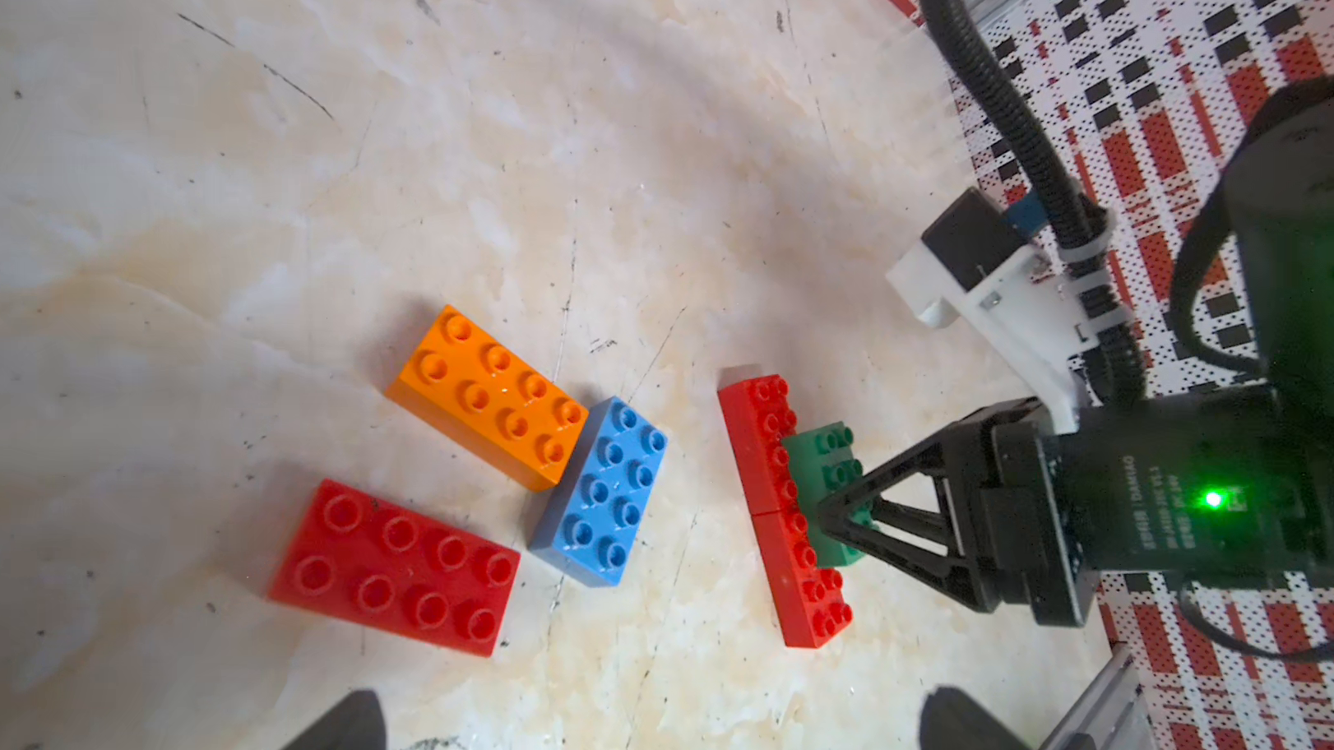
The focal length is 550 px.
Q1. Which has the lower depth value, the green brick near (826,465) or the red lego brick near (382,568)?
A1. The red lego brick is in front.

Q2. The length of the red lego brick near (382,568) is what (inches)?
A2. Around 2.4 in, longest side.

